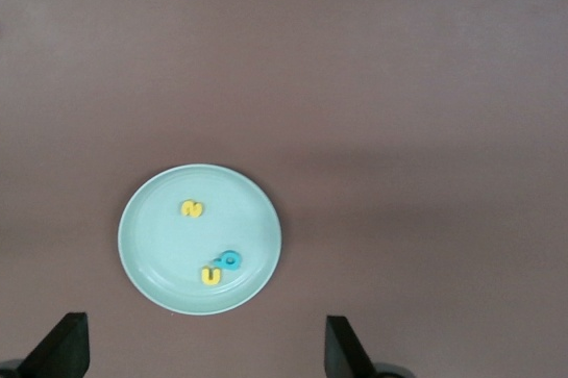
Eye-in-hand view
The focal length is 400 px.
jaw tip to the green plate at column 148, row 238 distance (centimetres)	36
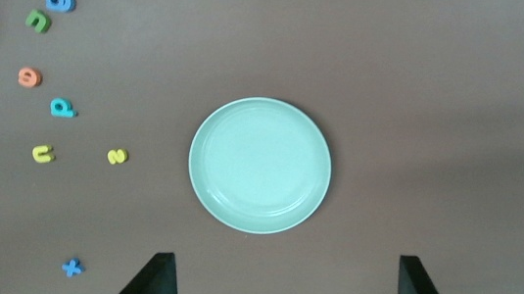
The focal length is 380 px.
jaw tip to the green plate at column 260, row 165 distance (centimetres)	39
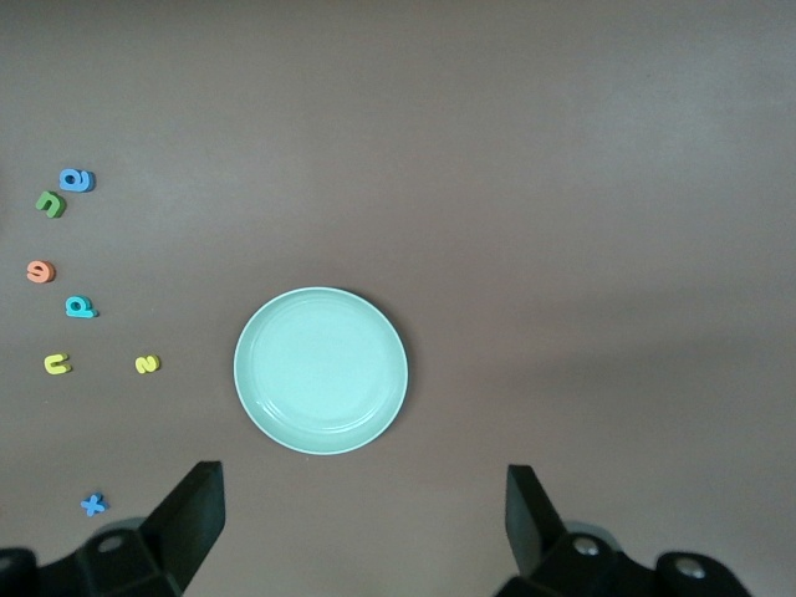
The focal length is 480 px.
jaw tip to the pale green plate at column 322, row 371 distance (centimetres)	41
